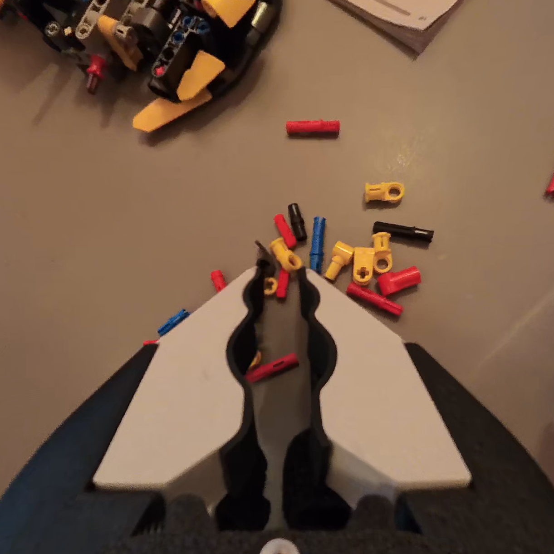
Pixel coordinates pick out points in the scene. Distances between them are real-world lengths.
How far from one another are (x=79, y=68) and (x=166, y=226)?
0.333 feet

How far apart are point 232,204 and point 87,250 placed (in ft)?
0.242

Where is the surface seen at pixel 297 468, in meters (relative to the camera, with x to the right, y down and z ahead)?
(0.008, 0.078, 0.141)

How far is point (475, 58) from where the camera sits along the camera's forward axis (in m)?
0.164

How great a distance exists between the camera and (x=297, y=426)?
14.5 cm

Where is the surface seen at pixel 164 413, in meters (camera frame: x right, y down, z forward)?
(-0.024, 0.029, 0.074)

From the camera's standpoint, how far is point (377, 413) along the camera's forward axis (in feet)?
0.239

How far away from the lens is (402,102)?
16.6cm

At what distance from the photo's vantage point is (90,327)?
0.171 metres

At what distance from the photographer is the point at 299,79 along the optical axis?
17.8 cm

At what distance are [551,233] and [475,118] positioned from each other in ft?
0.188

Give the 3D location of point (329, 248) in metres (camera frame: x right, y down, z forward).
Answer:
(0.022, -0.011, 0.158)

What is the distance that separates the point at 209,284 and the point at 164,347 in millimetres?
74

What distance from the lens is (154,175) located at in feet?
0.596

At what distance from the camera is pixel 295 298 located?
0.513 ft

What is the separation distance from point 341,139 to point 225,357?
12.0cm

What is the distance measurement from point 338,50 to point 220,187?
8.2cm

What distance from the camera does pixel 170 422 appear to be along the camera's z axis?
72mm
